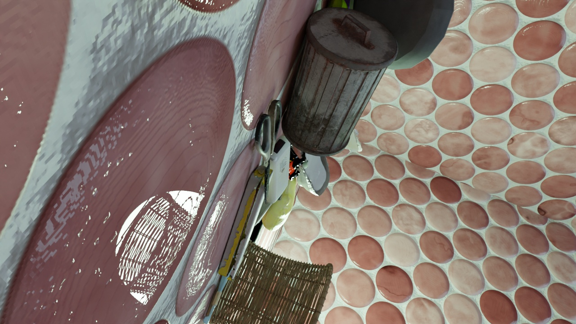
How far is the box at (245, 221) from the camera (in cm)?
68.9
